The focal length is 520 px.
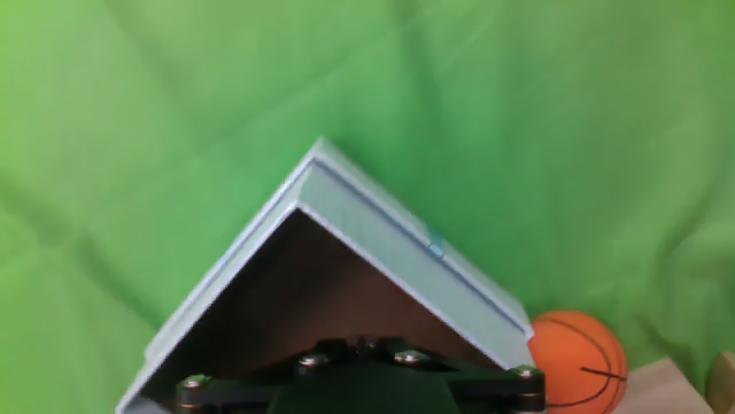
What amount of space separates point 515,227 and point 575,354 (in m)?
0.079

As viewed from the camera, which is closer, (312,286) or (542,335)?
(542,335)

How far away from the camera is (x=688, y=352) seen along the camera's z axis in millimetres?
316

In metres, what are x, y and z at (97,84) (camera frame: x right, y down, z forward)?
(-0.160, -0.068, 0.304)

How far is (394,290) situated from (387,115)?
0.104 meters

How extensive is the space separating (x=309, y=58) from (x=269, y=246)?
0.113 meters

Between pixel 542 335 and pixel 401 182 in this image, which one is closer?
pixel 542 335

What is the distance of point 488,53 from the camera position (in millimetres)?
303

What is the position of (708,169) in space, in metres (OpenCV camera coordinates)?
(0.199, -0.019, 0.308)

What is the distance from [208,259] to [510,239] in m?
0.182

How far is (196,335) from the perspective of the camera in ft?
1.024

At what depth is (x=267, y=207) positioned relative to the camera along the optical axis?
0.296m

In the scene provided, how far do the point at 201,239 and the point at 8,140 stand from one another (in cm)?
12.7

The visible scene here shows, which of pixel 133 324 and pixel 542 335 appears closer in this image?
pixel 542 335

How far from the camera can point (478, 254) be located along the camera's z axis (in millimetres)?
312

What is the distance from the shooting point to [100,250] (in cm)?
31.3

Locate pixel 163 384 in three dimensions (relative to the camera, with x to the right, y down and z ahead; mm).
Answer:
(-126, 110, 316)

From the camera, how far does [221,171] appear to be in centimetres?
30.9

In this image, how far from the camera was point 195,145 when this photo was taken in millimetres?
307

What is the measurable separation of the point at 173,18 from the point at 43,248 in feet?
0.518

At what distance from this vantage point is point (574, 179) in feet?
1.015
